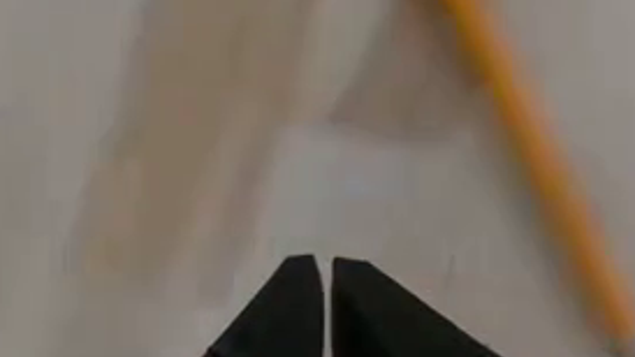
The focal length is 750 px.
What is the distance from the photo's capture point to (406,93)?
0.629ft

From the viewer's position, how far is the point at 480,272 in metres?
0.181

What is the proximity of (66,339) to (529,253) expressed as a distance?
0.111 metres

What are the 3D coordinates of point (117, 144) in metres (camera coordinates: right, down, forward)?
(-0.051, -0.009, 0.188)

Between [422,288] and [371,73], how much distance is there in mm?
55

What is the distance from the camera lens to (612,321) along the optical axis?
0.584ft

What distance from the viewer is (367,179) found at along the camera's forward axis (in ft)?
0.611

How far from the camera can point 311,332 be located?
8.1 centimetres

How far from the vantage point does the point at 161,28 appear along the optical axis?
0.196m

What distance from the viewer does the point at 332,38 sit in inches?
7.69

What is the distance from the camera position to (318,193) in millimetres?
185

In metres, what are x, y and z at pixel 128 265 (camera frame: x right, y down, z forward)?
(-0.046, 0.021, 0.180)

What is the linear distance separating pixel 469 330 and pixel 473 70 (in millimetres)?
64

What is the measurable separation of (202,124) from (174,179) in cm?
1.6

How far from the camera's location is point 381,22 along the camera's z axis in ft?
0.645

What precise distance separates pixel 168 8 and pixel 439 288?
9.9 cm

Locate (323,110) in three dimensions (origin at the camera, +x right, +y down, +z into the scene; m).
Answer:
(0.001, -0.017, 0.191)

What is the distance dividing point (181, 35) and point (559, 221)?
0.105 meters
